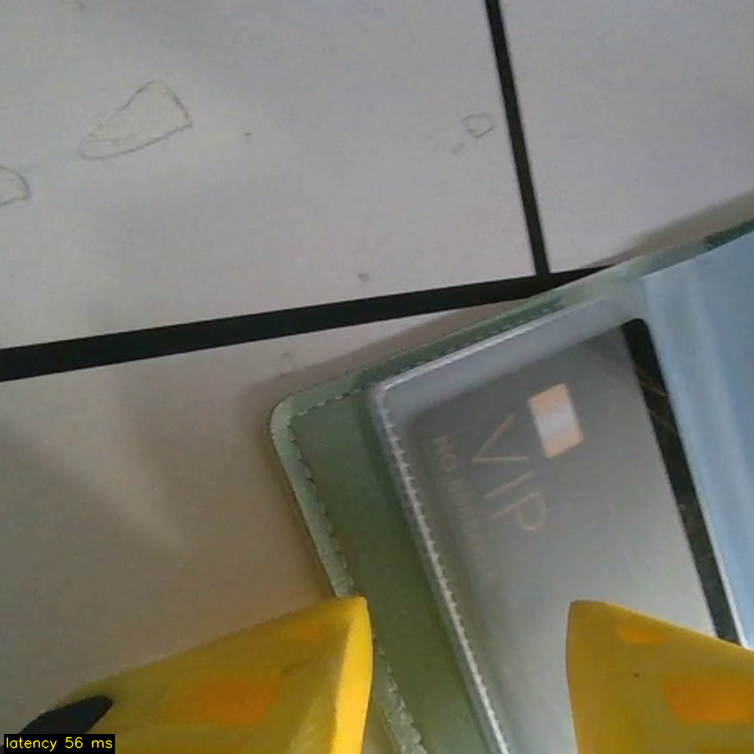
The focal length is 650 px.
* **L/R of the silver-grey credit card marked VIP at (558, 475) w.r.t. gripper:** Right
